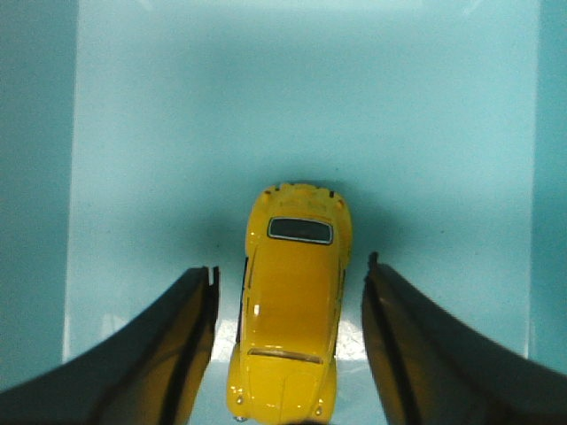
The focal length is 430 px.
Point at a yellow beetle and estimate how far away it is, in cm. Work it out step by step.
Position in the image: (282, 369)
Opposite edges: (241, 299), (340, 309)
Size in the image = sqrt((340 - 241)**2 + (309 - 299)**2) = 100 px
Physical size ~ 3.5 cm
Distance from the camera = focal length * physical size / size in the image = 430 * 3.5 / 100 = 15.1 cm
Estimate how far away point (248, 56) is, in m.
0.215
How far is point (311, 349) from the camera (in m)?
0.148
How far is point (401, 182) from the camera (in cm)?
20.7
